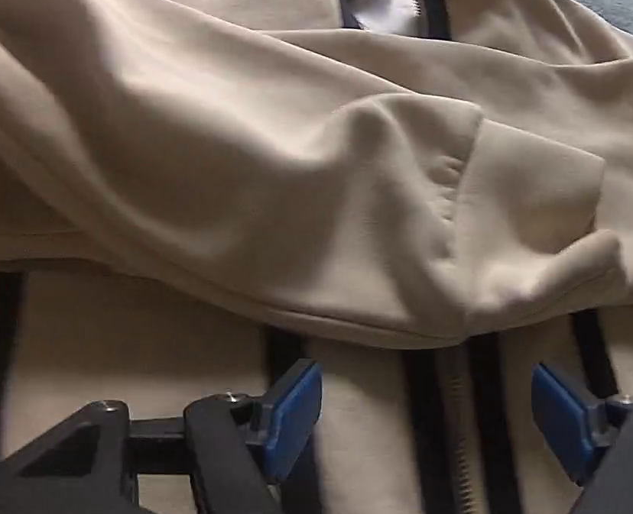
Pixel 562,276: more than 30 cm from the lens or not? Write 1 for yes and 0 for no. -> 0
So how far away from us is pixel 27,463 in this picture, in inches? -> 3.2
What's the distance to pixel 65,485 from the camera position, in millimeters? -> 74
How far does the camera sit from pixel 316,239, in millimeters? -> 184
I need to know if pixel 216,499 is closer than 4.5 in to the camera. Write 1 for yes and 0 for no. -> 1
